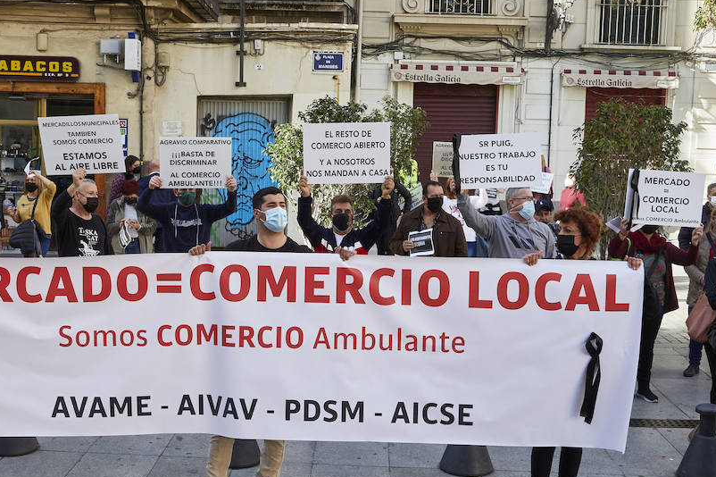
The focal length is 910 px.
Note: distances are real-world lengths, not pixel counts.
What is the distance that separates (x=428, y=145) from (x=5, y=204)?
8682 mm

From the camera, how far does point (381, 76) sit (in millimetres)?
19011

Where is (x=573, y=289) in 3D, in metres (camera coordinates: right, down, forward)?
(1.20, 0.29, 5.18)

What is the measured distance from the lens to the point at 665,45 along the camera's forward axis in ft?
63.3

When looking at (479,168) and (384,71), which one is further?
(384,71)

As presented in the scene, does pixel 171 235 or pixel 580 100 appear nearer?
pixel 171 235

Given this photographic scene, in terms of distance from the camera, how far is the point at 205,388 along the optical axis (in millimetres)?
5113

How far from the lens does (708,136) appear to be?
19.5 meters

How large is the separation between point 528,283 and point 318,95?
12474 mm

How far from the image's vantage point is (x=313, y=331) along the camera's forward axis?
515 centimetres

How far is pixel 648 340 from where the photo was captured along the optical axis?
320 inches

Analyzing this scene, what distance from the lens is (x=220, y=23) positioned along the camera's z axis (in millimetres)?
17101

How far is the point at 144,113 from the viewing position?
16.7 meters

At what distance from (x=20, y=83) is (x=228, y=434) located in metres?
12.9

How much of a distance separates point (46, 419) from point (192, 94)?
12.5m

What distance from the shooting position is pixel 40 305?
5.07 m

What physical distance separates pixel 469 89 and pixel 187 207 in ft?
38.0

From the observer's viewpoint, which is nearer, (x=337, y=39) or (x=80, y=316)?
(x=80, y=316)

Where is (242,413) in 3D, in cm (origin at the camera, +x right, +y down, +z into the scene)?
(-65, 97, 508)

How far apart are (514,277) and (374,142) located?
408cm

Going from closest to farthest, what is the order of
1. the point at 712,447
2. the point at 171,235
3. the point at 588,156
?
the point at 712,447 → the point at 171,235 → the point at 588,156

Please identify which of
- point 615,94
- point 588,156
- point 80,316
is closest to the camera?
point 80,316

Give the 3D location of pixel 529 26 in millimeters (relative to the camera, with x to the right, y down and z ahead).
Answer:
(3556, -4406, 19161)
